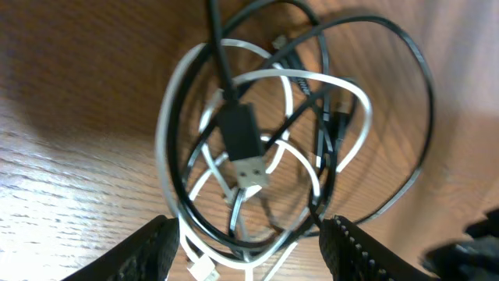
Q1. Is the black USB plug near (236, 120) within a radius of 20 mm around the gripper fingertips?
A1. No.

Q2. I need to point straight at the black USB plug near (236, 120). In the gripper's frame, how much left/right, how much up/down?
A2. Left 5 mm, up 35 mm.

